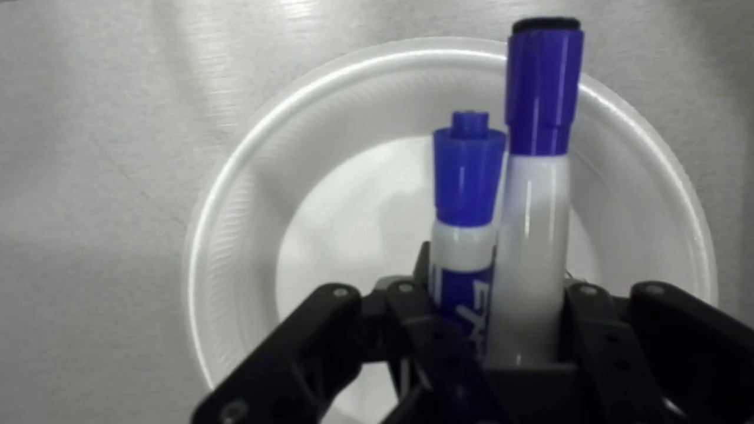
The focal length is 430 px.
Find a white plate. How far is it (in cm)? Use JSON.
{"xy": [313, 217], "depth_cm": 20.7}
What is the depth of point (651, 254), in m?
0.181
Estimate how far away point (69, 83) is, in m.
0.208
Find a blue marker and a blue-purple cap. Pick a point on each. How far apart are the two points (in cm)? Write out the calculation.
Blue marker: pixel (469, 145), depth ≈ 11.3 cm
Blue-purple cap: pixel (545, 42), depth ≈ 10.2 cm
Difference across the image ≈ 2.7 cm
Depth difference = 11.3 - 10.2 = 1.1 cm
Distance = √(difference across the image² + depth difference²) = √(2.7² + 1.1²) = 2.9 cm
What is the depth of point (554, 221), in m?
0.114
